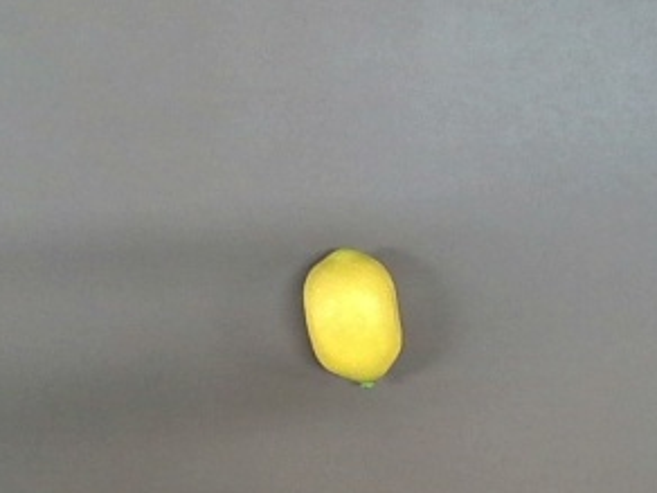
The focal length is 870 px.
Query: How long is the lemon, as best you can tell?
Result: 8.6 cm.
Query: how wide the lemon is?
Result: 5.7 cm.
